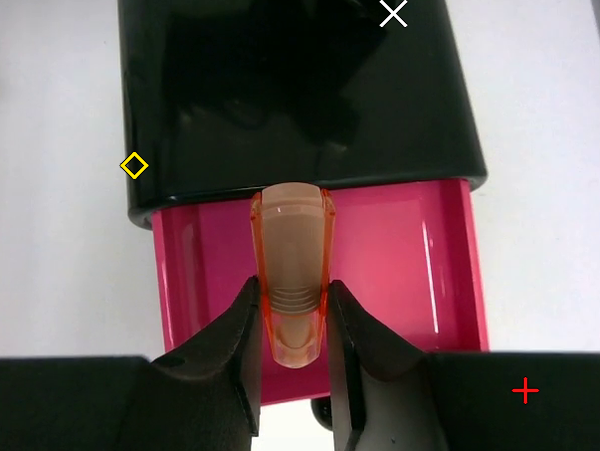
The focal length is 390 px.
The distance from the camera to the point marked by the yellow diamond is 7.4 inches.
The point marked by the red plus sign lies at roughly 1.3 inches from the camera.
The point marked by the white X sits 8.3 inches from the camera.
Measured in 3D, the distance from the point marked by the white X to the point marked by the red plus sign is 8.7 inches.
